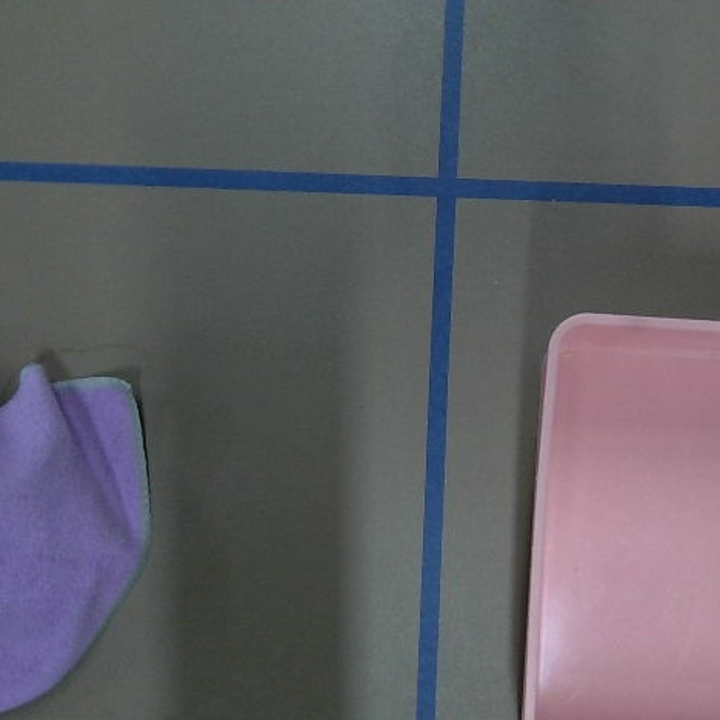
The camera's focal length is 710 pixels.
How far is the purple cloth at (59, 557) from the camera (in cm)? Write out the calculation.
Physical span ≈ 15.1 cm
Edge pixels: (59, 679), (60, 383)
Span in the image = sqrt((60 - 59)^2 + (679 - 383)^2) = 296 px
Distance = focal length * physical span / span in the image = 710 * 15.1 / 296 = 36.2 cm
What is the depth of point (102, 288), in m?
0.373
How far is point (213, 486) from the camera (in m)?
0.374
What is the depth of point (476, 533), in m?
0.374
